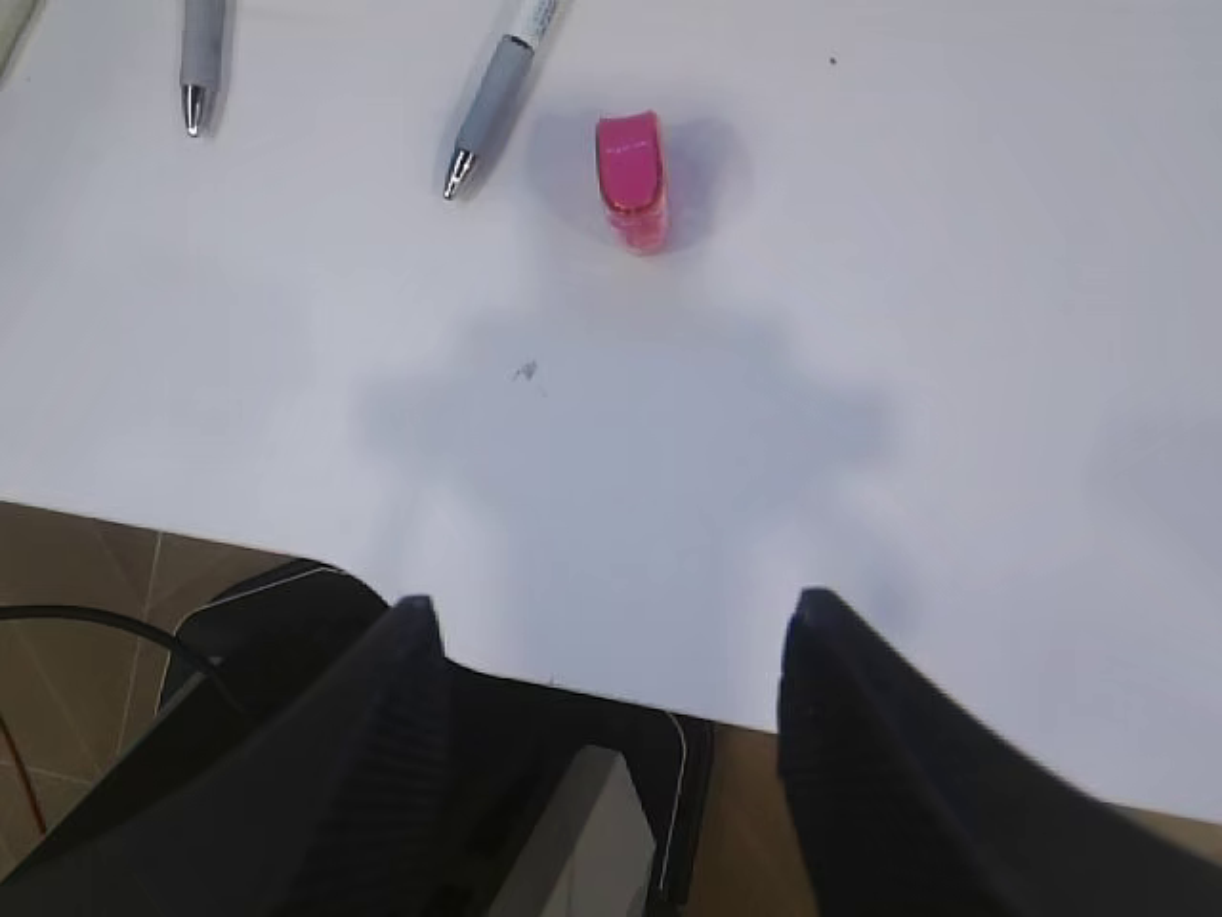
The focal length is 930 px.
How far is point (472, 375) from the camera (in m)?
0.31
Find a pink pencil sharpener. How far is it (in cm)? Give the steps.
Location: (631, 142)
Opposite edges: (625, 116), (642, 253)
Apparent size = sqrt((642 - 625)^2 + (253 - 116)^2) = 138 px
Actual size ≈ 4.1 cm
Depth = focal length * actual size / apparent size = 930 * 4.1 / 138 = 27.6 cm
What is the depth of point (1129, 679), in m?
0.27
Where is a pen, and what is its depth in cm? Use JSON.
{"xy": [506, 71], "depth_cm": 30.5}
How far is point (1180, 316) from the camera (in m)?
0.28
